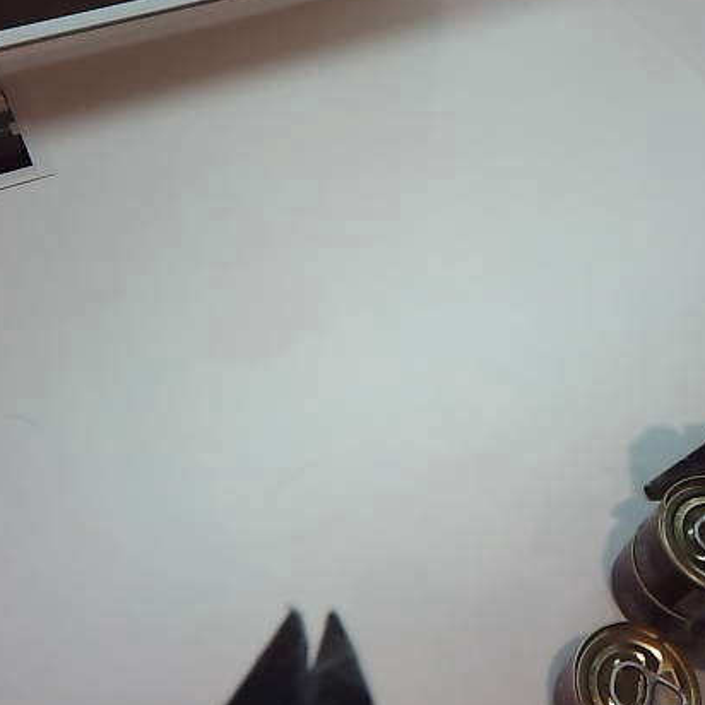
Operator: What distance is the lone can at [635, 687] from the camera at? I need it in metres.
Robot: 0.328 metres from the camera.
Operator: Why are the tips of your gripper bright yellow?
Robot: They aren't yellow; the gripper tips are black.
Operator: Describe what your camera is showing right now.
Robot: A mostly bare, pale surface is seen from above, with metal cans at the lower right, dark gripper tips at the bottom edge, and dark, light-edged objects partly visible at the upper left.
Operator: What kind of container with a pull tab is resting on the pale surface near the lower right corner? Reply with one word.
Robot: Can
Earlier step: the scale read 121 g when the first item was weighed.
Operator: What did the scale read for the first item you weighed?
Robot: 121 g
Operator: Relative to my fingertips, how far to the side is the lone can at [635, 687]? I need it in metres.
Robot: 0.112 metres to the right or so.
